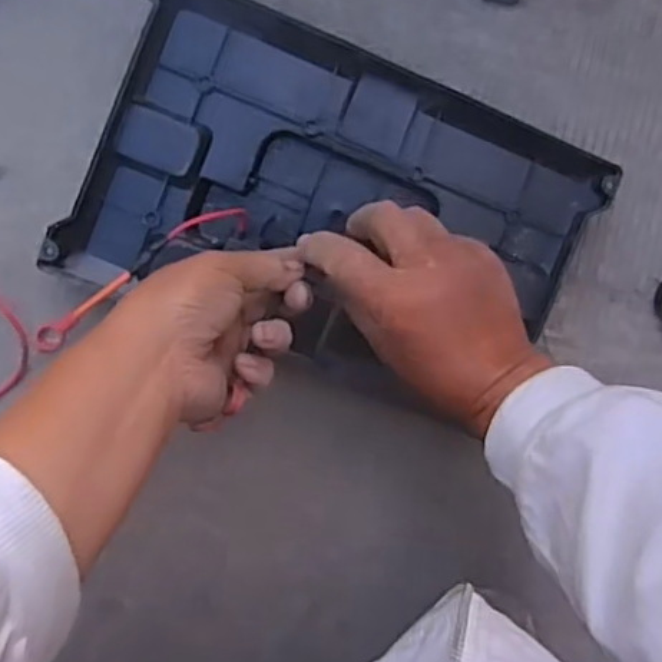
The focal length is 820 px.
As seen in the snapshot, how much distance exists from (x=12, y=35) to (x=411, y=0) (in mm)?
266

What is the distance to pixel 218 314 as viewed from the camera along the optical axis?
0.40 meters

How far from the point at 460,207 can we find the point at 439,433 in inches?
6.25

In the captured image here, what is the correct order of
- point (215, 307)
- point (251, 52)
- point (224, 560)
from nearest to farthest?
point (215, 307), point (251, 52), point (224, 560)

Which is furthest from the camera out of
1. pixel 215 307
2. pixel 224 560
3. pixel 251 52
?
pixel 224 560

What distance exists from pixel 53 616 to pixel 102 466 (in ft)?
0.20

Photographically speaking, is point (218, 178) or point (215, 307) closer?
point (215, 307)

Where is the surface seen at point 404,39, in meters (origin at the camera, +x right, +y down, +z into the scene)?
(0.051, -0.202, 0.562)

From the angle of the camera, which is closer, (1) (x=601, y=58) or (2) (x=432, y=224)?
(2) (x=432, y=224)

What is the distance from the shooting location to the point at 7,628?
0.30 meters

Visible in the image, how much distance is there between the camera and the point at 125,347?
38.2cm

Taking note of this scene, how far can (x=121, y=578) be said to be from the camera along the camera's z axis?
2.047 ft

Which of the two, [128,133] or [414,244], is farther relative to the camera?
[128,133]

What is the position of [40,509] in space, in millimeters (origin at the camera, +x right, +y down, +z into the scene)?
(-111, 68, 328)

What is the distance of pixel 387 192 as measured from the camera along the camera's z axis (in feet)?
1.85

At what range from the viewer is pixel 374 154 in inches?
21.62

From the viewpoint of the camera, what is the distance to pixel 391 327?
16.29 inches

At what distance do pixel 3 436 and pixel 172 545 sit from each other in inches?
11.72

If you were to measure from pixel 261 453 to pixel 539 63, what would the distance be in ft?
1.12

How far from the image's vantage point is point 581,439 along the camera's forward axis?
0.37m

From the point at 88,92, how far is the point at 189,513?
30.4 centimetres

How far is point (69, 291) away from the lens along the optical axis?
55.2 centimetres

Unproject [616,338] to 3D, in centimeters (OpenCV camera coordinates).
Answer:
(21.2, 0.6, 59.8)
